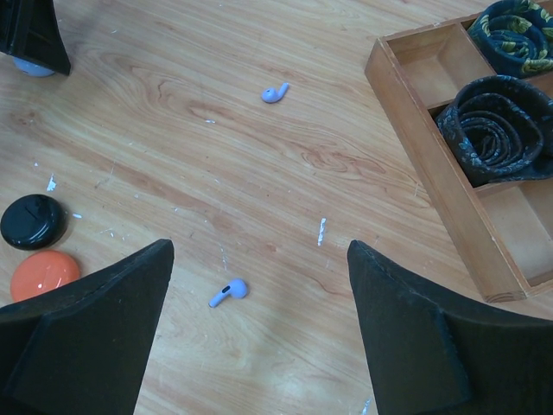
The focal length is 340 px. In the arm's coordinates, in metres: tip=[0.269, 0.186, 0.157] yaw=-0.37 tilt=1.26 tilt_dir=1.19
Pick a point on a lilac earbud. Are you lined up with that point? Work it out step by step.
Lilac earbud: at (237, 289)
Spot straight below the gripper: (259, 294)
Gap right in the picture ≈ -0.018 m
Gap up in the picture ≈ 0.003 m
Picture right, in the arm's axes = (cos(yaw), sin(yaw)) = (cos(-0.37), sin(-0.37)) = (0.932, -0.362)
Picture up, in the arm's axes = (-sin(yaw), cos(yaw)) = (0.362, 0.932)
Move = gap right × picture right + gap up × picture up = -0.018 × (0.932, -0.362) + 0.003 × (0.362, 0.932) = (-0.016, 0.009) m
New position = tip + move = (0.269, 0.186) + (-0.016, 0.009) = (0.253, 0.195) m
Distance to move = √((-0.016)² + 0.009²) = 0.018 m
Lined up (within 0.02 m)? 0.018 < 0.02, so yes
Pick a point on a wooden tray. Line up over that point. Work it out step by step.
Wooden tray: at (416, 65)
Spot straight below the gripper: (259, 294)
Gap right in the picture ≈ 0.170 m
Gap up in the picture ≈ 0.246 m
Picture right, in the arm's axes = (cos(yaw), sin(yaw)) = (cos(-0.37), sin(-0.37)) = (0.932, -0.362)
Picture up, in the arm's axes = (-sin(yaw), cos(yaw)) = (0.362, 0.932)
Move = gap right × picture right + gap up × picture up = 0.170 × (0.932, -0.362) + 0.246 × (0.362, 0.932) = (0.247, 0.168) m
New position = tip + move = (0.269, 0.186) + (0.247, 0.168) = (0.516, 0.354) m
Distance to move = √(0.247² + 0.168²) = 0.299 m
Lined up to begin with (within 0.02 m)? 0.299 ≥ 0.02, so no
